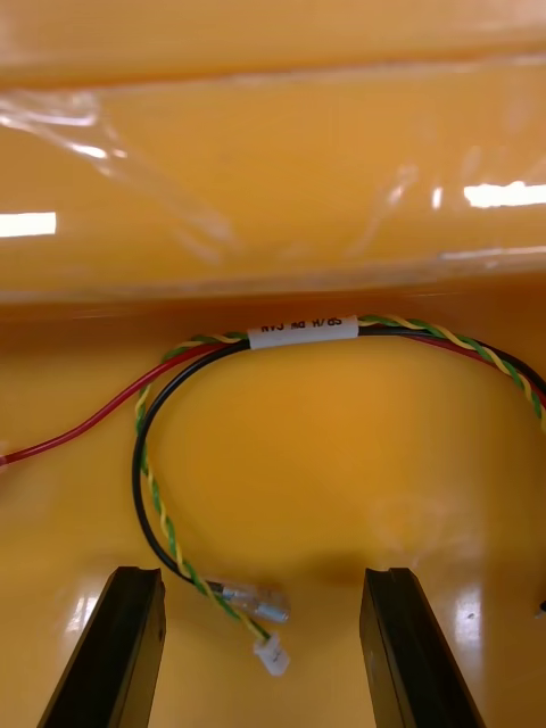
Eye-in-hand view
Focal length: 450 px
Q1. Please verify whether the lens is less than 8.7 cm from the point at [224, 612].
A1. nope

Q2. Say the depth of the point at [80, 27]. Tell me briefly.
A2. Roughly 9.1 cm.

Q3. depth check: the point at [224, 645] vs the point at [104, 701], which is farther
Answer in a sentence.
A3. That would be the point at [224, 645].

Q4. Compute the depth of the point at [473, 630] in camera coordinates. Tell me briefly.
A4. Roughly 11.4 cm from the viewpoint.

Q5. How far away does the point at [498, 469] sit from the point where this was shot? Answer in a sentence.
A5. That's 10.7 cm.

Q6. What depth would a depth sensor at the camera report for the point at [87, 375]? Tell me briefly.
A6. Roughly 10.2 cm.

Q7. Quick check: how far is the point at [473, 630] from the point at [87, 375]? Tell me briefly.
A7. About 11.5 cm, straight-line.

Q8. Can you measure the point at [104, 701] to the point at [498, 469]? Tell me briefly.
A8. About 9.4 cm, straight-line.

